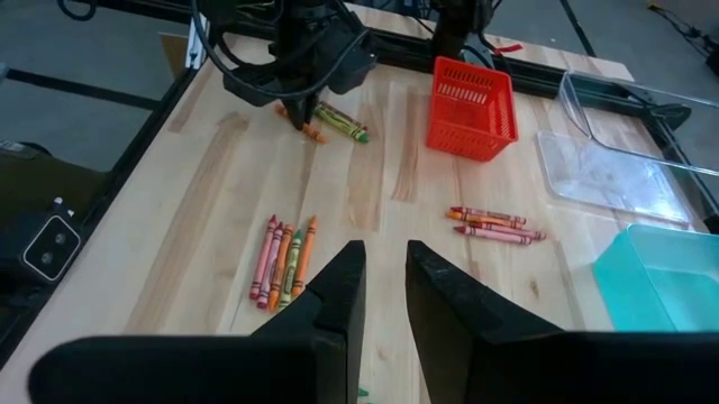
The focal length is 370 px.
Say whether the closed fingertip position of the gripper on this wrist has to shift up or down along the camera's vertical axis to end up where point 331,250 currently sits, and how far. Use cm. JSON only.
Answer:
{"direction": "down", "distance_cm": 3.5}

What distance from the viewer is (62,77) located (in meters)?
1.56

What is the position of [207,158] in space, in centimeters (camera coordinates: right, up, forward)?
(-17.2, 4.5, 41.6)

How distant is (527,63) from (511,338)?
27.91 inches

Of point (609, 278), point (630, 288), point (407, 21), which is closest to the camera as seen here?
point (630, 288)

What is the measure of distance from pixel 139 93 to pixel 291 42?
1.53 metres

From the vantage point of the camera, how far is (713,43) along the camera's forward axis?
9.997 ft

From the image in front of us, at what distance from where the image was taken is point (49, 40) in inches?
66.87

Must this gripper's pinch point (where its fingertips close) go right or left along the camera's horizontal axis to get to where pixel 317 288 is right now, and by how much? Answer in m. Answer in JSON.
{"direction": "left", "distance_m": 0.019}

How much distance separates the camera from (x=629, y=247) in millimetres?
360

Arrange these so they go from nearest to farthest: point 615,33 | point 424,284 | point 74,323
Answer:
point 424,284
point 74,323
point 615,33

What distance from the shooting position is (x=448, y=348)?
7.3 centimetres

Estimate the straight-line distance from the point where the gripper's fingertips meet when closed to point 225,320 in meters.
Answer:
0.25

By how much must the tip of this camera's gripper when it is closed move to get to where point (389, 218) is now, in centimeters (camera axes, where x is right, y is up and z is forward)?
(2.5, -0.4, 30.0)

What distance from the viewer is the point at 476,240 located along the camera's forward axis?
411 millimetres

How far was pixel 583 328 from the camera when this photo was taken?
0.36 metres

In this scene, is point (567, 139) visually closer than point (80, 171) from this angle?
No

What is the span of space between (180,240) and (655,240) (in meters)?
0.50

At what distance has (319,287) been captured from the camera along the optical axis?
0.244 ft

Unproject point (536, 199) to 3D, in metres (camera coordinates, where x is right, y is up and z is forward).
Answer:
(0.231, -0.001, 0.467)

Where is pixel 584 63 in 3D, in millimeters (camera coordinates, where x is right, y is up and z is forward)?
(460, 273, 728)

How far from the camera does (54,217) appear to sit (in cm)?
29.3

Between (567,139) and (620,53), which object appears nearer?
(567,139)

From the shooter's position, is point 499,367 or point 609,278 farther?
point 609,278

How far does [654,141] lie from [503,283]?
17.12 inches

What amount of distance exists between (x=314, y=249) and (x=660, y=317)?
32.0 centimetres

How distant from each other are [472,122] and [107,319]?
495 millimetres
